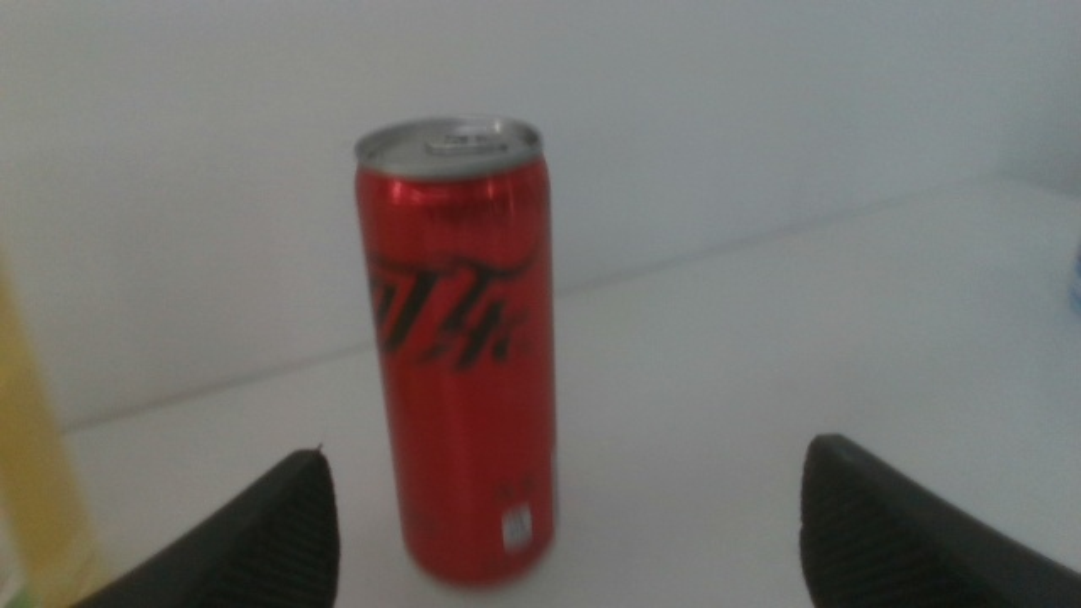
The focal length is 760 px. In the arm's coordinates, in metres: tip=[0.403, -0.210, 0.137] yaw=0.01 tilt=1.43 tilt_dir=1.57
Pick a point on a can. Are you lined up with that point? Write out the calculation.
Can: pixel (460, 338)
Going straight down, the gripper lands: below the picture
Offset right in the picture ~ -0.024 m
Offset up in the picture ~ 0.091 m
Picture right, in the arm's axes = (cos(yaw), sin(yaw)) = (cos(0.01), sin(0.01)) = (1.000, 0.010)
Picture up, in the arm's axes = (-sin(yaw), cos(yaw)) = (-0.010, 1.000)
Move = offset right * picture right + offset up * picture up = -0.024 * (1.000, 0.010) + 0.091 * (-0.010, 1.000) = (-0.025, 0.091) m
New position = tip + move = (0.403, -0.210) + (-0.025, 0.091) = (0.378, -0.119) m
Distance to move = sqrt((-0.025)**2 + 0.091**2) = 0.094 m
Lined up (within 0.02 m)? 0.094 >= 0.02, so no
